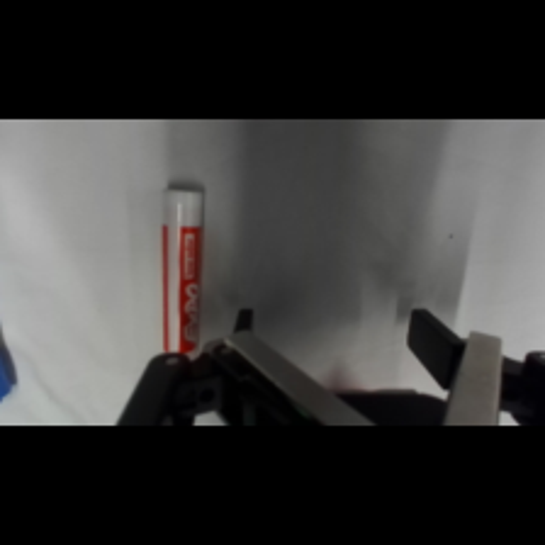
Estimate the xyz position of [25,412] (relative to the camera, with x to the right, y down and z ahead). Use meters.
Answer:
(-0.142, 0.078, 0.169)

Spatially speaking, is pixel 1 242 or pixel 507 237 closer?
pixel 1 242

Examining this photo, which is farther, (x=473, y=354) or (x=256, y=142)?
(x=256, y=142)

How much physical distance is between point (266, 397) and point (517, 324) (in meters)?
0.18

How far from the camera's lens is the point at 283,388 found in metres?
0.08

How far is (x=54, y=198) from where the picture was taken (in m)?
0.14

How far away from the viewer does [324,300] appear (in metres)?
0.17

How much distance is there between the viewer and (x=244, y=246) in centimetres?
15.7

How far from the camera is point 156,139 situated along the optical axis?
0.464 feet

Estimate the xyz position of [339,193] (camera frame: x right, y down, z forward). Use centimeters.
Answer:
(3.4, -4.3, 15.4)

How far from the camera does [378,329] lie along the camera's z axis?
174 mm

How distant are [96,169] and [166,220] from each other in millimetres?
43

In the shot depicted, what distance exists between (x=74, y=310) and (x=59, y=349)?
0.03m

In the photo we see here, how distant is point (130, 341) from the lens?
0.16 m

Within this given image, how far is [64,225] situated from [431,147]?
0.19 metres

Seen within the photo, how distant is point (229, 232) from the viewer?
6.07 inches

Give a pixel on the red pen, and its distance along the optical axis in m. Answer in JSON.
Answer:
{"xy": [183, 271], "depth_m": 0.139}

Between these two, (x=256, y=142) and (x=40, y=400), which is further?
(x=40, y=400)
